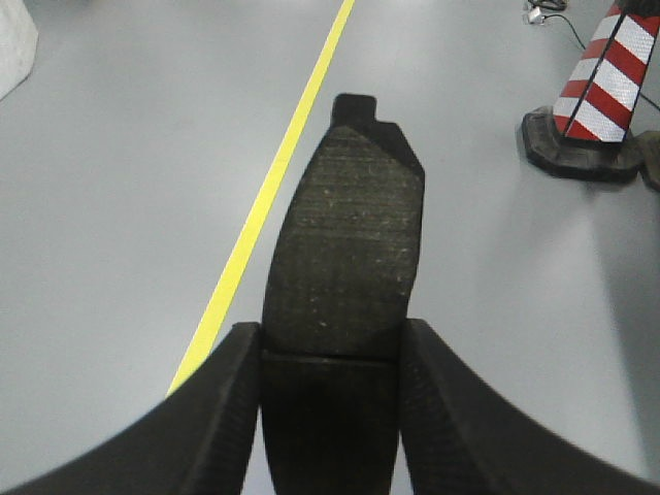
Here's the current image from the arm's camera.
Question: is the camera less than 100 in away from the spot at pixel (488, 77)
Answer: yes

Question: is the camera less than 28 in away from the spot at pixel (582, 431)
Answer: no

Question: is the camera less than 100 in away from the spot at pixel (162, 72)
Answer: yes

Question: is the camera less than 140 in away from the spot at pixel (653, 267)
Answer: yes

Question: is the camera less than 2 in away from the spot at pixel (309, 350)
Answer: no

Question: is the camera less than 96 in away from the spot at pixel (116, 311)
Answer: yes

